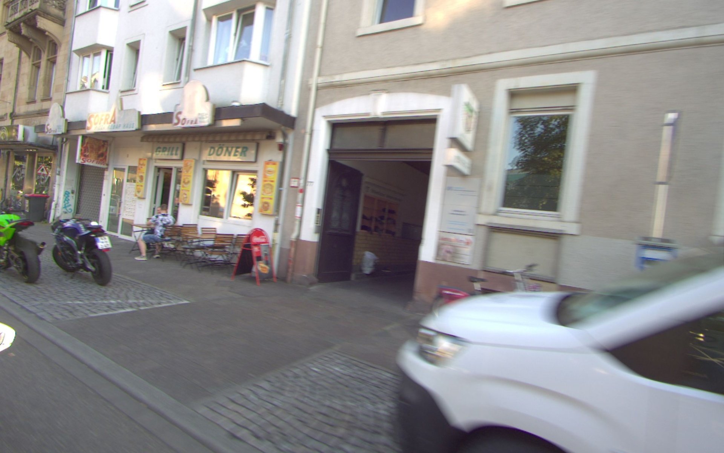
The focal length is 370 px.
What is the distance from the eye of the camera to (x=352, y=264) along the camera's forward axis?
9449 mm

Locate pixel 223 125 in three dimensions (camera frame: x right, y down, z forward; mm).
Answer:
(-3152, -2392, 8360)

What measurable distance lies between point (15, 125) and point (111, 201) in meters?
10.5

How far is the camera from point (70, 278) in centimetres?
661

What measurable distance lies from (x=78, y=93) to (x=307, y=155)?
10.9 m

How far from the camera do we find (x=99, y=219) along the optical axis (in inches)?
630

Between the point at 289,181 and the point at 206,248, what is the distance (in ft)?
11.4

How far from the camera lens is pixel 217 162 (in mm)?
10011

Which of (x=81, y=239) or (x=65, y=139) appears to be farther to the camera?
(x=65, y=139)

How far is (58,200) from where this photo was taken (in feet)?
49.3

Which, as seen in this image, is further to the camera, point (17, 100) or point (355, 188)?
point (17, 100)

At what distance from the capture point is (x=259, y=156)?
30.2 ft

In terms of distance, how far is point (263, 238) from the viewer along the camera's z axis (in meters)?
7.99

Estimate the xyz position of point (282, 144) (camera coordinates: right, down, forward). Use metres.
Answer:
(-1.85, -2.03, 8.52)

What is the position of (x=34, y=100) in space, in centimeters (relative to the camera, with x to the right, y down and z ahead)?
(-1561, -618, 1763)

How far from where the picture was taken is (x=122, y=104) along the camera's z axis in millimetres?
10643

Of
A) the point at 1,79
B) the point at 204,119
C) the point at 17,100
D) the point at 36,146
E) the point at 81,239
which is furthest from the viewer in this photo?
the point at 1,79

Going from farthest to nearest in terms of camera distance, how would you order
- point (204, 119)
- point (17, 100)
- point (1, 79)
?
1. point (1, 79)
2. point (17, 100)
3. point (204, 119)

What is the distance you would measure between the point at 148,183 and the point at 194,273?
5305 millimetres

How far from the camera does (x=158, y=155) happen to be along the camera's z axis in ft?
37.3

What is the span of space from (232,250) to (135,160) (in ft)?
18.8

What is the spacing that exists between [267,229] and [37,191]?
14.7 metres

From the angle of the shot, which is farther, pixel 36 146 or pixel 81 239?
pixel 36 146
